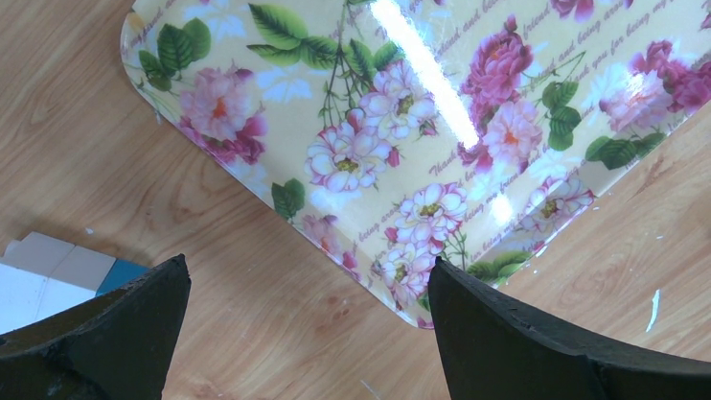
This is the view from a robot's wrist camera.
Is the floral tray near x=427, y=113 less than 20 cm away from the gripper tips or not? Yes.
